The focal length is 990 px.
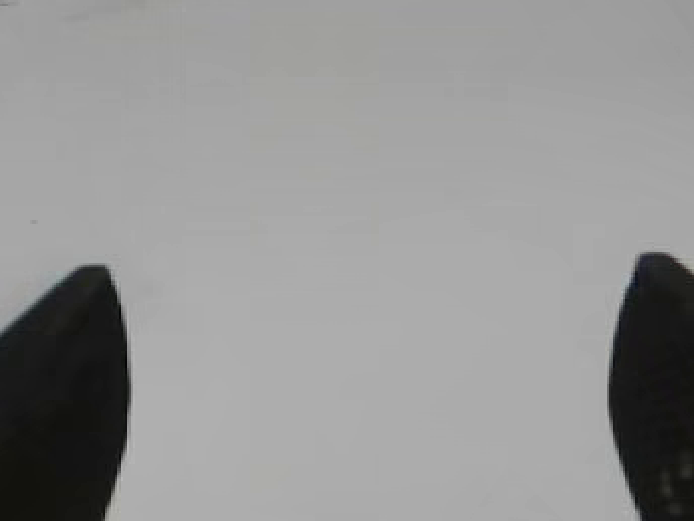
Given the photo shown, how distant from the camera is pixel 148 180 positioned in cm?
39.3

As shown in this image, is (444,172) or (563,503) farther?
(444,172)

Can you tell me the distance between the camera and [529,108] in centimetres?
40.3

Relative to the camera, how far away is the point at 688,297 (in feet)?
0.35

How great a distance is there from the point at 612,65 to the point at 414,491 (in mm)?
197

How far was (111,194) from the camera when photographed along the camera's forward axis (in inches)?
15.39

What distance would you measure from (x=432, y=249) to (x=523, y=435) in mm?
76

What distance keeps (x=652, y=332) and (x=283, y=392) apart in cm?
24.9

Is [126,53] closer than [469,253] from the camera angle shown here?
No

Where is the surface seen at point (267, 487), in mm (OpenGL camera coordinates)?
(-26, -73, -335)

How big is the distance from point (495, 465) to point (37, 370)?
0.848ft

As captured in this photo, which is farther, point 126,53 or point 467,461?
point 126,53

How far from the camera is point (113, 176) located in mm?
395

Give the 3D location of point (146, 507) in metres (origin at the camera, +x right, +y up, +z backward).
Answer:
(-0.064, -0.078, -0.334)

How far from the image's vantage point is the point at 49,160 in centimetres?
40.0

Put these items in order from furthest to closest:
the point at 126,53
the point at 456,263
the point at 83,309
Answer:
the point at 126,53 > the point at 456,263 > the point at 83,309

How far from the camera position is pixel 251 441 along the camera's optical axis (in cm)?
34.3

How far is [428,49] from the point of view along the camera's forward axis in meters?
0.42

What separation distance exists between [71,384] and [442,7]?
1.180ft

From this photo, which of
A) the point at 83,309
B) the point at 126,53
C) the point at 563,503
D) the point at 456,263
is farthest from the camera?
the point at 126,53

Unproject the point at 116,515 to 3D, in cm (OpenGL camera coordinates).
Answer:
(-7.3, -8.0, -33.3)

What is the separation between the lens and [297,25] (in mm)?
430

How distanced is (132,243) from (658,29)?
240mm
